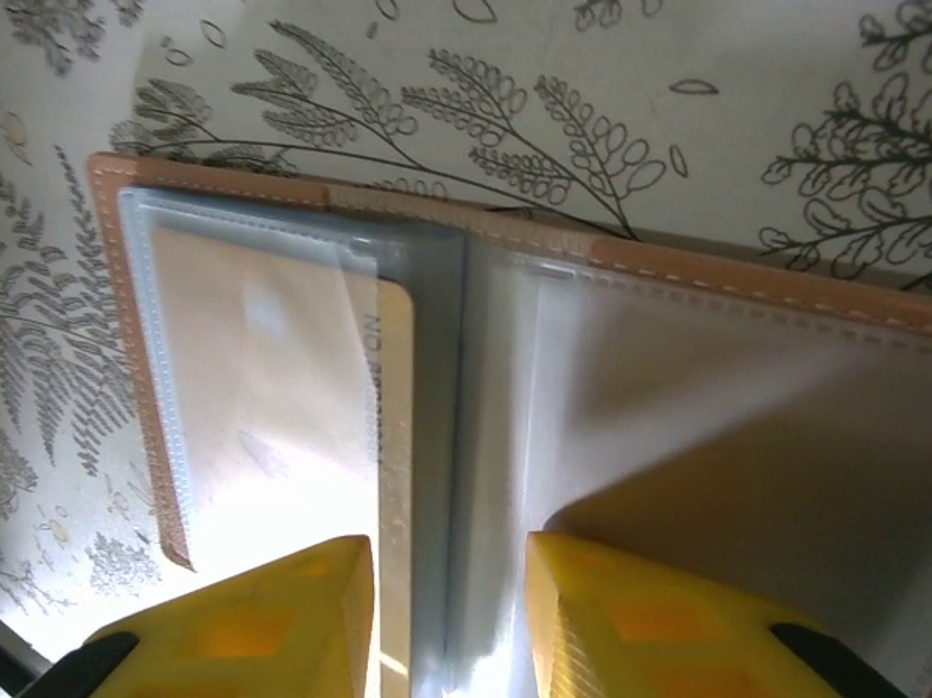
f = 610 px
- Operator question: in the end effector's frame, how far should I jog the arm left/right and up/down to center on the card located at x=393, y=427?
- The gripper should go 0.8 centimeters left and 2.1 centimeters up.
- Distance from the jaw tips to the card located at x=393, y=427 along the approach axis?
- Looks like 0.6 centimeters.
